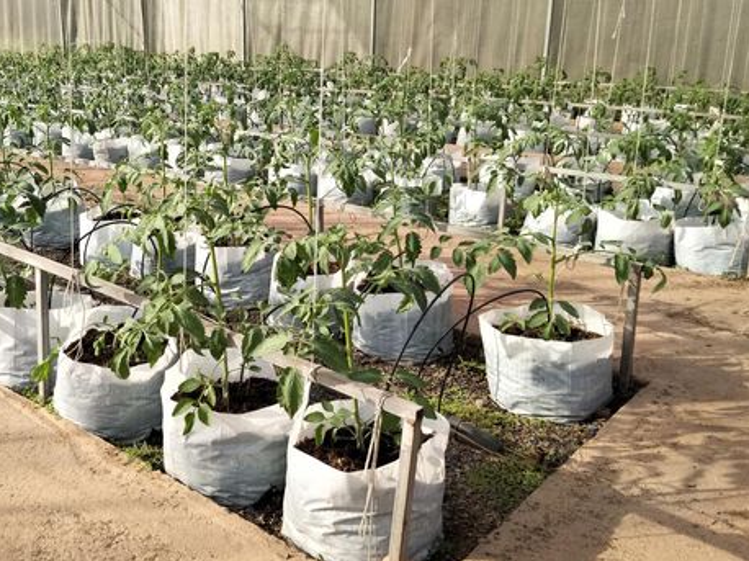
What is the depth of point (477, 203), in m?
5.543
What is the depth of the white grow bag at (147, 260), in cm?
424.2
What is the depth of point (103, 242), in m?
4.445
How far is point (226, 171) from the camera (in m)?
6.617
